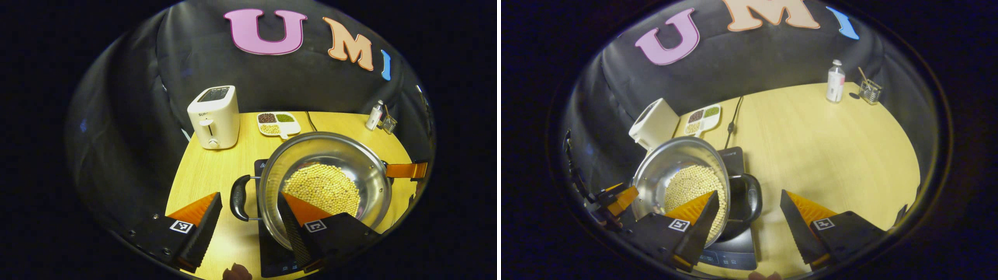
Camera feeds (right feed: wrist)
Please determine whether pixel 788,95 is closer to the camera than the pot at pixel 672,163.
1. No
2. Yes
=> 1
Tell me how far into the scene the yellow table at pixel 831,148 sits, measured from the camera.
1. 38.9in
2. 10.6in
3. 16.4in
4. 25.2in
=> 2
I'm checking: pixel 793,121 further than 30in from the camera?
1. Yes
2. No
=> 2
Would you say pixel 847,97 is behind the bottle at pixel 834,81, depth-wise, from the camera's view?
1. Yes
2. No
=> 1
